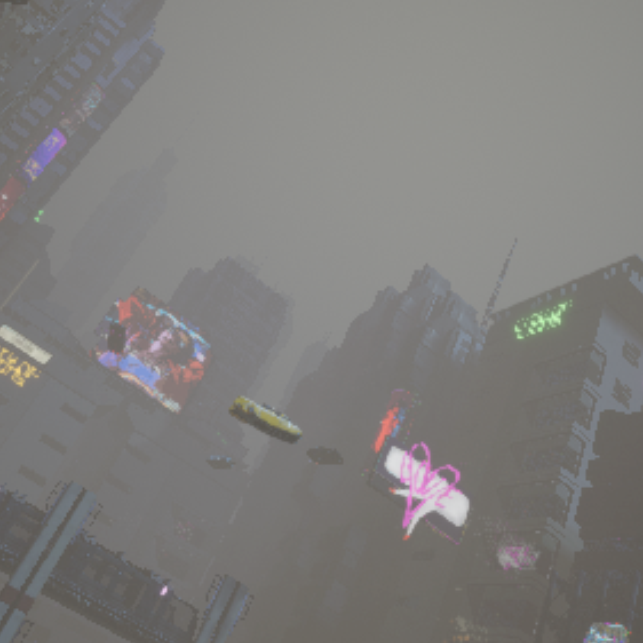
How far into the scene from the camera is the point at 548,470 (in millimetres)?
79903

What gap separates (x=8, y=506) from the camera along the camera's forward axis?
49.9 meters

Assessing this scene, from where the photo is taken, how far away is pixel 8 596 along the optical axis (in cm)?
4716

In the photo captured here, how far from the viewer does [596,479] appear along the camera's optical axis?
67.7 metres

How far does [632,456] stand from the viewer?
6534cm

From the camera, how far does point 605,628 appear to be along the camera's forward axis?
5447cm

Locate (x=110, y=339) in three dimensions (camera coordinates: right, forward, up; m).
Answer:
(-22.66, 77.17, -2.22)

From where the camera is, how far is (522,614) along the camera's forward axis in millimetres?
70622

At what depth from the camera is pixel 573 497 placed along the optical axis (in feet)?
257

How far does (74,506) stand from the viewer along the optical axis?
51032mm
